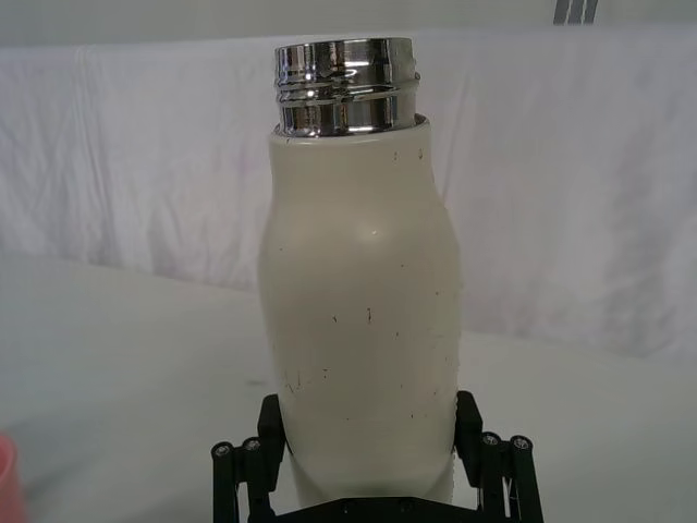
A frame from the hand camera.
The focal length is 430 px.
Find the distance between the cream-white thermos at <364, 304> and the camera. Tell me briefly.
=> Approximately 12 centimetres.
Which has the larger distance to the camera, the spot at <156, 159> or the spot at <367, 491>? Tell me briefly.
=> The spot at <156, 159> is more distant.
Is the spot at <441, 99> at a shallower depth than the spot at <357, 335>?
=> No.
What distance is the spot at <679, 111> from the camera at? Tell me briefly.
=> That's 40 centimetres.
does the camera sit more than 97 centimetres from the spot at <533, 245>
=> No.
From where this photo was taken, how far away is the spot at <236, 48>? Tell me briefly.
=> Maybe 51 centimetres.
